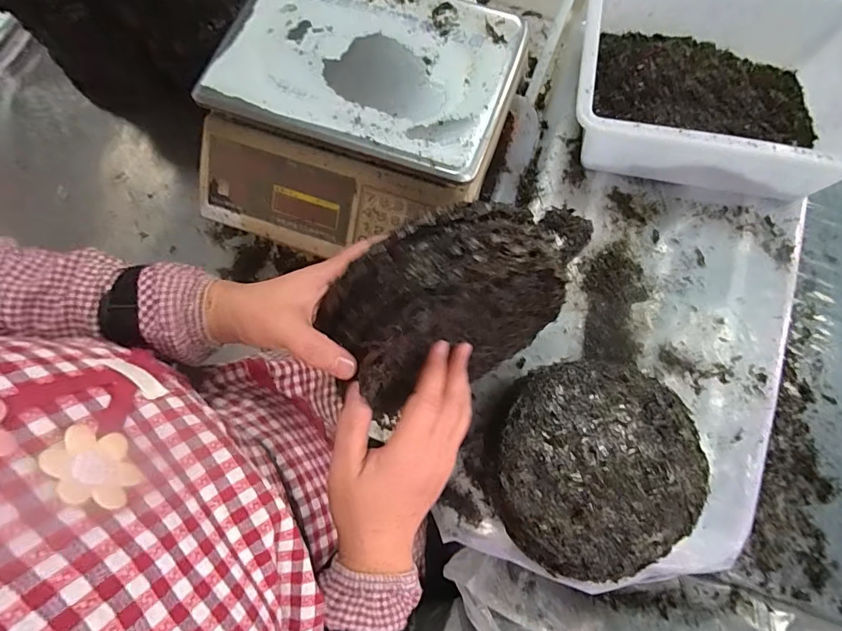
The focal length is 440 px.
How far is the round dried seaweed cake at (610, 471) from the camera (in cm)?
47.3
